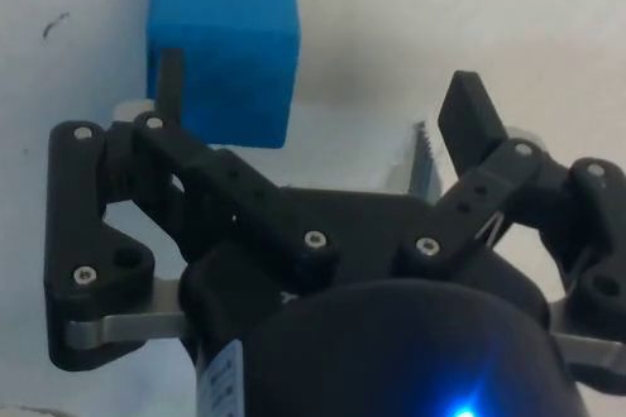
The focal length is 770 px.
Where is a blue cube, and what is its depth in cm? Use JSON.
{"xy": [223, 5], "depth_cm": 24.7}
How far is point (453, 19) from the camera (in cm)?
29.2
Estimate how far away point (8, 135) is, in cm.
33.5
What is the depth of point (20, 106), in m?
0.324
